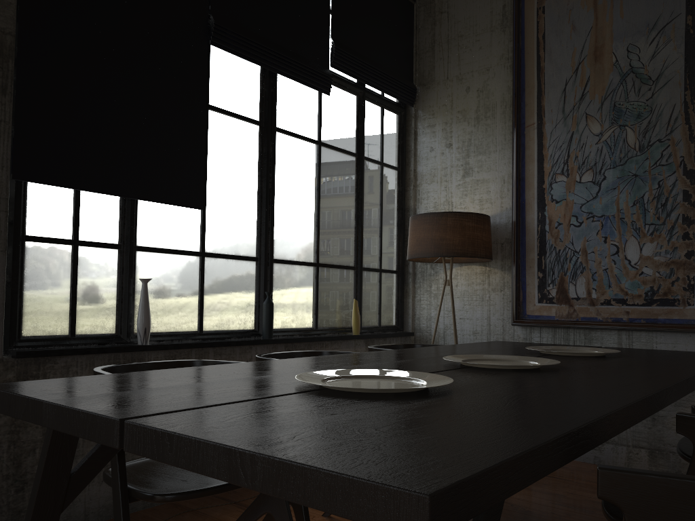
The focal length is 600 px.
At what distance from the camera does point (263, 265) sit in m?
4.56

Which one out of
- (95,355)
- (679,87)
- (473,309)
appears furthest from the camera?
(473,309)

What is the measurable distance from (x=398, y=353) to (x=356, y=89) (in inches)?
120

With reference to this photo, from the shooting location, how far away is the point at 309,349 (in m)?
4.83

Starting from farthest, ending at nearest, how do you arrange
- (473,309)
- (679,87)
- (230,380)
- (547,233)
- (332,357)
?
(473,309) → (547,233) → (679,87) → (332,357) → (230,380)

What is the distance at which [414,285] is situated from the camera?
6.06 m

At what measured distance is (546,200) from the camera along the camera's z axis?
5188mm

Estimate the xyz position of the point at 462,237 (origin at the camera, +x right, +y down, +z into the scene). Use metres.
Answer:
(0.96, -0.36, 5.01)

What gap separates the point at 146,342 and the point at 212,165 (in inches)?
52.7

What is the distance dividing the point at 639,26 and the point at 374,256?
2887 mm

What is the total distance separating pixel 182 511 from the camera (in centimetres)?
364

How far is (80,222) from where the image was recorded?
11.4 feet

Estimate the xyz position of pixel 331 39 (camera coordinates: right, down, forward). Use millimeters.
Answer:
(-139, -2101, 5258)

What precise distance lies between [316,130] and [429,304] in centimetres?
204

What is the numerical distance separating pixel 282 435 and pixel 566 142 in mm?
4603

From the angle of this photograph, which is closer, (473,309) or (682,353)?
(682,353)

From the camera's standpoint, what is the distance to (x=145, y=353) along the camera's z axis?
12.1 ft

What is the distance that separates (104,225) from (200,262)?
73 centimetres

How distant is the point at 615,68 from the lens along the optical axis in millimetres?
4878

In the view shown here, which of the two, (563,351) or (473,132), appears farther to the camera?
(473,132)

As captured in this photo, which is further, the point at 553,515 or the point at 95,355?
the point at 553,515

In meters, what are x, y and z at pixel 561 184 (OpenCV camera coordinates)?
(1.82, -0.81, 5.11)

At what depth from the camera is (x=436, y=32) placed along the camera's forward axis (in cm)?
603
